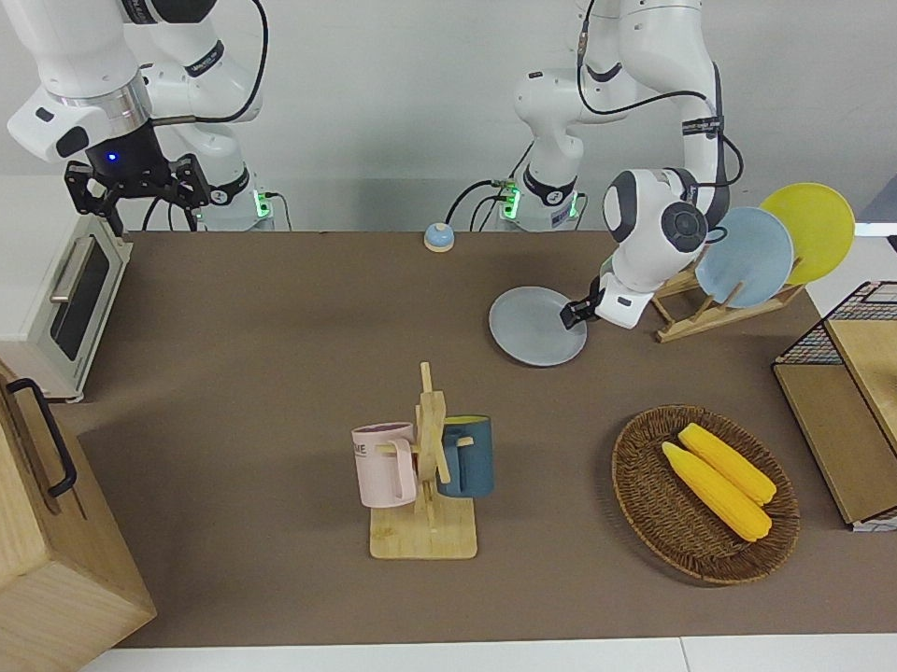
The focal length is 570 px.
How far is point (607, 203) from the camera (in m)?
0.894
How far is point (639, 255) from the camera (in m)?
0.831
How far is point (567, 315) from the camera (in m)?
1.029
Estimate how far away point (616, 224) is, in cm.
86.7
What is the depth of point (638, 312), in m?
0.901
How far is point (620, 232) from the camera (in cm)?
86.4
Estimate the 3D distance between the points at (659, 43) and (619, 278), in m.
0.333
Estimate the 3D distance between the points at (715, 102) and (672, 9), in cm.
14.9
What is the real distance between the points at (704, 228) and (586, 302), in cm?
25.5
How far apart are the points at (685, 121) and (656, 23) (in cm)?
16.4
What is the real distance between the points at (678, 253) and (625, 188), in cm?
13.1
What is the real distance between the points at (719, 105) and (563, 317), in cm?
40.7
